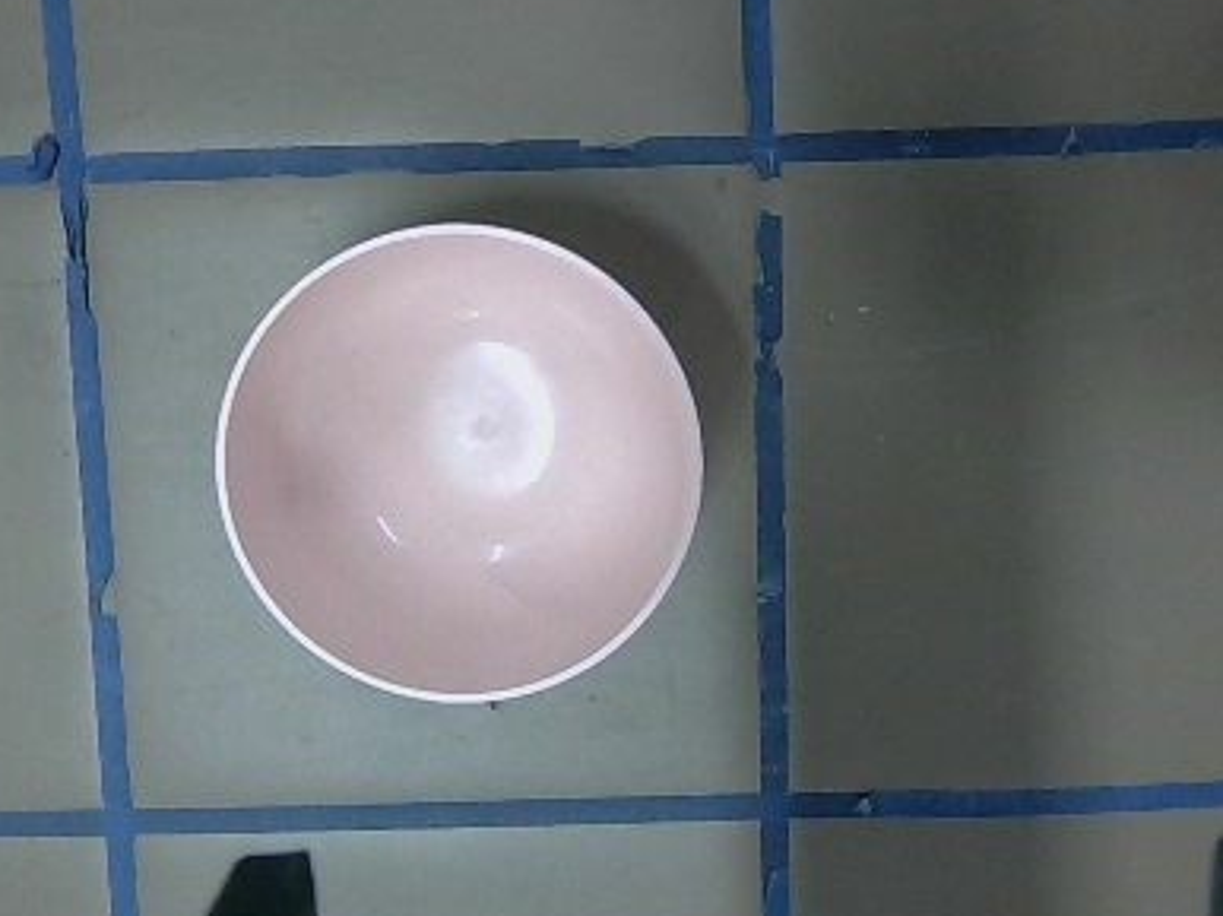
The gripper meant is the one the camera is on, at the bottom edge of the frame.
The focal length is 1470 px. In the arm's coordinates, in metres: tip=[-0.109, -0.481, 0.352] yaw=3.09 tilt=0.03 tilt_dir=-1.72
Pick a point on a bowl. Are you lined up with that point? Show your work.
Bowl: pixel (457, 435)
Where the gripper would land: (683, 455)
Error right in the picture ≈ -0.078 m
Error up in the picture ≈ 0.004 m
Picture right, in the arm's axes = (cos(yaw), sin(yaw)) = (cos(3.09), sin(3.09)) = (-0.999, 0.052)
Picture up, in the arm's axes = (-sin(yaw), cos(yaw)) = (-0.052, -0.999)
Move = error right · picture right + error up · picture up = -0.078 · (-0.999, 0.052) + 0.004 · (-0.052, -0.999) = (0.078, -0.008) m
New position = tip + move = (-0.109, -0.481) + (0.078, -0.008) = (-0.031, -0.489) m
Distance to move = √(0.078² + (-0.008)²) = 0.078 m
Lined up (within 0.02 m)? 0.078 ≥ 0.02, so no
